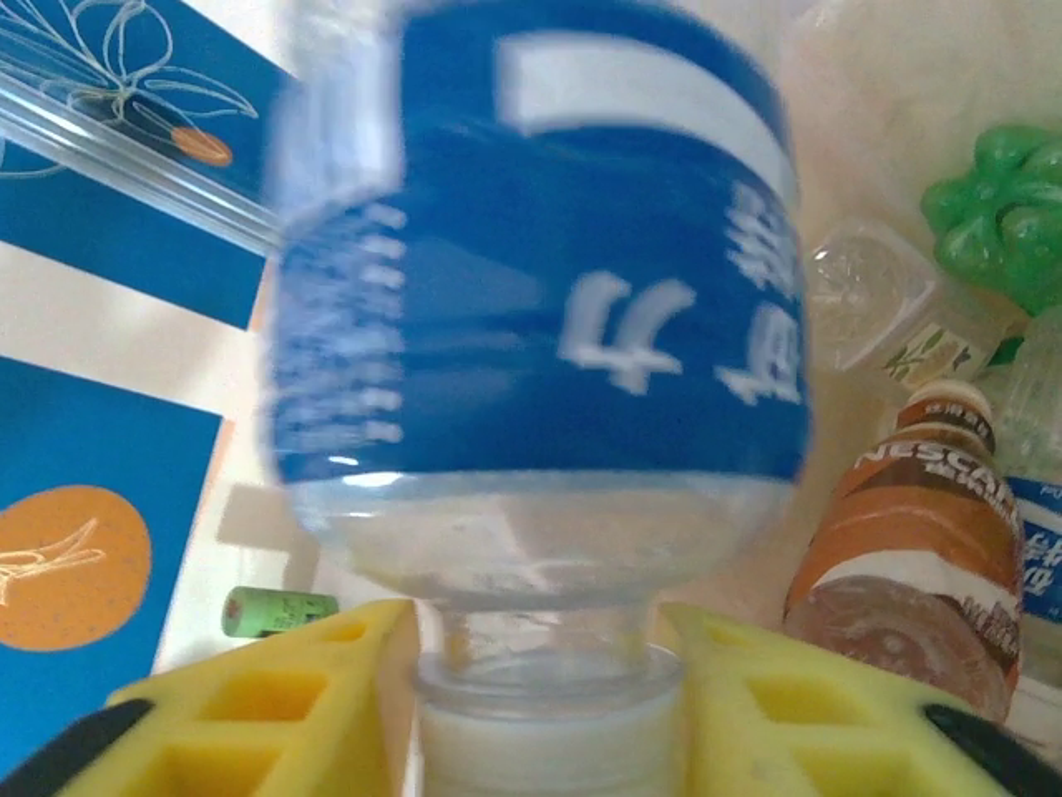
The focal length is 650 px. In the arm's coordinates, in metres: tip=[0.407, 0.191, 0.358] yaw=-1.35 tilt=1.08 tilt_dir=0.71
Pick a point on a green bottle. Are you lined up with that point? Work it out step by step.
Green bottle: pixel (996, 208)
Where the gripper would land if lowered vertically: (537, 631)
Gap right in the image ~ 0.067 m
Gap up in the image ~ 0.157 m
Image right, in the arm's axes = (cos(yaw), sin(yaw)) = (cos(-1.35), sin(-1.35)) = (0.219, -0.976)
Image up, in the arm's axes = (-sin(yaw), cos(yaw)) = (0.976, 0.219)
Move = gap right * image right + gap up * image up = 0.067 * (0.219, -0.976) + 0.157 * (0.976, 0.219) = (0.168, -0.031) m
New position = tip + move = (0.407, 0.191) + (0.168, -0.031) = (0.575, 0.160) m
Distance to move = sqrt(0.168**2 + (-0.031)**2) = 0.171 m
Lined up (within 0.02 m)? 0.171 >= 0.02, so no
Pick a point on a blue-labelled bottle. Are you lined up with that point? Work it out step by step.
Blue-labelled bottle: pixel (540, 283)
Where the gripper would land if lowered vertically: (537, 631)
Gap right in the image ~ 0.027 m
Gap up in the image ~ 0.032 m
Image right, in the arm's axes = (cos(yaw), sin(yaw)) = (cos(-1.35), sin(-1.35)) = (0.219, -0.976)
Image up, in the arm's axes = (-sin(yaw), cos(yaw)) = (0.976, 0.219)
Move = gap right * image right + gap up * image up = 0.027 * (0.219, -0.976) + 0.032 * (0.976, 0.219) = (0.037, -0.019) m
New position = tip + move = (0.407, 0.191) + (0.037, -0.019) = (0.444, 0.172) m
Distance to move = sqrt(0.037**2 + (-0.019)**2) = 0.042 m
Lined up (within 0.02 m)? 0.042 >= 0.02, so no
